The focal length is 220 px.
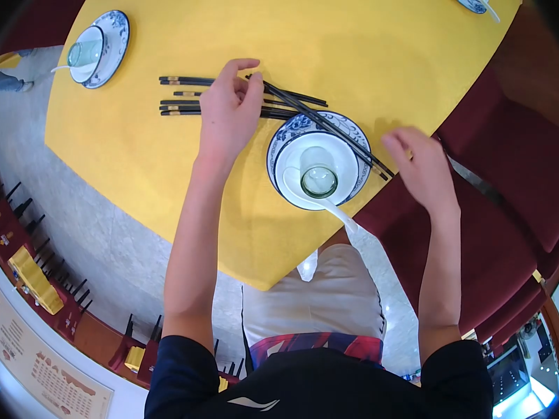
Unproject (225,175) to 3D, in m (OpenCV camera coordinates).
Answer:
(-0.066, -0.042, 0.253)

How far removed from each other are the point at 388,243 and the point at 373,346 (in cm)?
42.8

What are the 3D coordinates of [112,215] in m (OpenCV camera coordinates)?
(-1.334, 0.040, 1.325)

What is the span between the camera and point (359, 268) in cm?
57.1

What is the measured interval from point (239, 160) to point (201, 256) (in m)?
0.169

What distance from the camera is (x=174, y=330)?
0.236m

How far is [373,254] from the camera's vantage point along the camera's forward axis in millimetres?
1452

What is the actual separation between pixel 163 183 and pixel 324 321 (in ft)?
1.523

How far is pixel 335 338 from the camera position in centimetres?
41.4

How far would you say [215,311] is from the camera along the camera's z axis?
6.448ft

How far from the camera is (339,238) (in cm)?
68.5

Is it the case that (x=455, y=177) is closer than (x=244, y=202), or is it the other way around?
(x=244, y=202)

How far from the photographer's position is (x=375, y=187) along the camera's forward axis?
0.359 meters

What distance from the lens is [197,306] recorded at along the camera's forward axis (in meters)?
0.273

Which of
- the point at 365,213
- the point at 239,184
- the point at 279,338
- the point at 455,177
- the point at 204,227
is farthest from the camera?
the point at 365,213

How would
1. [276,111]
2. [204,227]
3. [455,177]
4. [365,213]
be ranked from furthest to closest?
[365,213] → [455,177] → [276,111] → [204,227]

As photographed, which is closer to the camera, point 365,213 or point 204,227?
point 204,227

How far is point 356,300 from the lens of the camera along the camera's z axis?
1.588ft

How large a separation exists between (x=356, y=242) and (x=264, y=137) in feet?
4.103

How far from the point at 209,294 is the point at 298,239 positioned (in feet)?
0.676

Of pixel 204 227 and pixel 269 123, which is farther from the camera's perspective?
pixel 269 123

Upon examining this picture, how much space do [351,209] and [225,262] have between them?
0.298m

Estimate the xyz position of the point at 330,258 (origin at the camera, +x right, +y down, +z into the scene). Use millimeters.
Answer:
(154, 146, 623)
